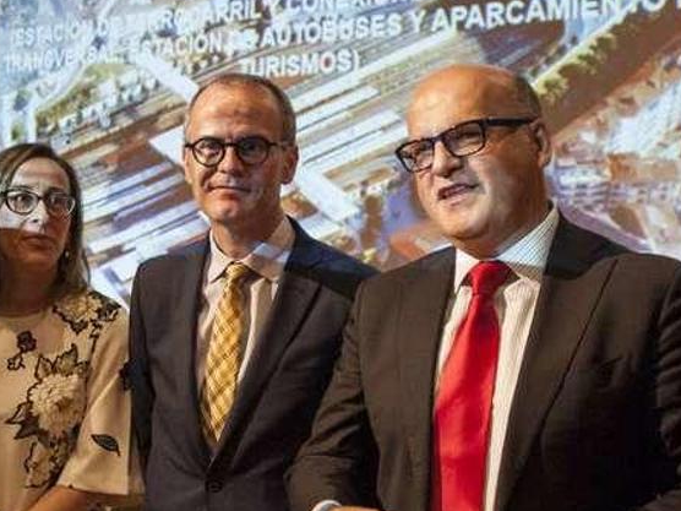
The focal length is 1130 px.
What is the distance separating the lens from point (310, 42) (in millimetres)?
4446

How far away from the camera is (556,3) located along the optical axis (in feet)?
13.0

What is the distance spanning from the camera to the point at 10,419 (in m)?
2.31

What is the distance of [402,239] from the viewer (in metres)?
4.23

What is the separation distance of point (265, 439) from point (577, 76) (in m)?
2.28

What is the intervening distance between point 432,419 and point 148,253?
323 centimetres

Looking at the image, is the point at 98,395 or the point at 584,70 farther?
the point at 584,70

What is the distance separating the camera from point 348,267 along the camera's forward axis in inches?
91.3

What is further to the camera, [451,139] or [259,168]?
[259,168]

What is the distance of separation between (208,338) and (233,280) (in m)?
0.13

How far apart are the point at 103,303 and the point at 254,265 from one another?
409 millimetres

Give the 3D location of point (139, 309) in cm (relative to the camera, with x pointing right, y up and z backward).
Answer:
(-43, -11, -238)

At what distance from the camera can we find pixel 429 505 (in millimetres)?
1731

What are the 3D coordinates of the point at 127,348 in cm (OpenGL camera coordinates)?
(-46, -20, -244)

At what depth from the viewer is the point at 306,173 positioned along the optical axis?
4411 millimetres

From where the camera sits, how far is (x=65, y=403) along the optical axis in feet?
7.63

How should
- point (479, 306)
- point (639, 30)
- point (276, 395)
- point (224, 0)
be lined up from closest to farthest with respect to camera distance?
1. point (479, 306)
2. point (276, 395)
3. point (639, 30)
4. point (224, 0)

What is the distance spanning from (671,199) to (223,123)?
204cm

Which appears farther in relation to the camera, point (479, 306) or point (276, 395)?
point (276, 395)

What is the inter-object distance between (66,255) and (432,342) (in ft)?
3.36

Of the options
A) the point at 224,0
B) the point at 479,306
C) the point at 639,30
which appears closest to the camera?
the point at 479,306

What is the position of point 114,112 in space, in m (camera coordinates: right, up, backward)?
(-1.00, 0.63, -4.94)

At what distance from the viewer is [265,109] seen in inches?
89.5
